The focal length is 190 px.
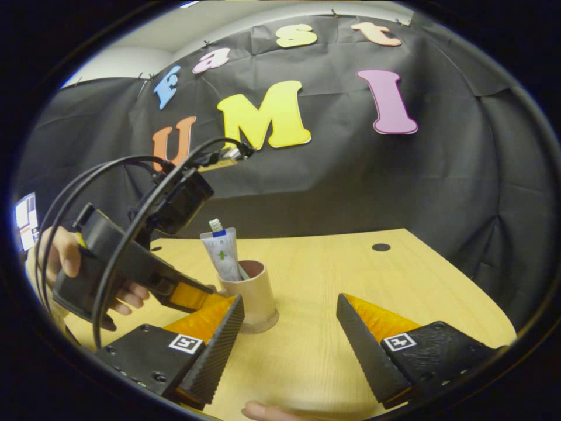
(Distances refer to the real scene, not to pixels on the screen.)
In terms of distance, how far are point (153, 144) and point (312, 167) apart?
0.88m

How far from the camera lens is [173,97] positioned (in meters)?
0.72

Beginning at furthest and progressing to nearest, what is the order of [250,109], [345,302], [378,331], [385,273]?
[250,109] → [385,273] → [345,302] → [378,331]

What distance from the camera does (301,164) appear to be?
1.948 ft

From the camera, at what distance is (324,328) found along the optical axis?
0.23 m

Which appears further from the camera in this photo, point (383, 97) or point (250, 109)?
point (250, 109)

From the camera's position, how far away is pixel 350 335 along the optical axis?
3.56 inches

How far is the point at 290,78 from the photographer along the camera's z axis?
54.5 cm

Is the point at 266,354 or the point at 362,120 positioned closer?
the point at 266,354

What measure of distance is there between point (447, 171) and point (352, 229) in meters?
0.42

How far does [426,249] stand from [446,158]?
351 millimetres

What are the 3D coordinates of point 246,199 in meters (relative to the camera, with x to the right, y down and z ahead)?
(-0.122, -0.044, 0.671)

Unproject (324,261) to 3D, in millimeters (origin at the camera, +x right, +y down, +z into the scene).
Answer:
(110, 146, 454)

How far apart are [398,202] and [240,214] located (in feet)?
1.83

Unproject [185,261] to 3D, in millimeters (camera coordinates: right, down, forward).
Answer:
(-318, 188, 543)

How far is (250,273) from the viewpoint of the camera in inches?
11.57

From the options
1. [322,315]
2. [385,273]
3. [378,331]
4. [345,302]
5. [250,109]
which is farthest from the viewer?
[250,109]

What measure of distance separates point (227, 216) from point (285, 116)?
0.47 meters

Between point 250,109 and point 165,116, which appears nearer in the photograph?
point 250,109

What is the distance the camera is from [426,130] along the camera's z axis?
41.1 cm

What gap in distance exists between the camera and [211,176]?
70.1 centimetres

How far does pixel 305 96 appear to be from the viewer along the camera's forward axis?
0.54 metres

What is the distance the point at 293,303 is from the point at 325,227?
14.45 inches
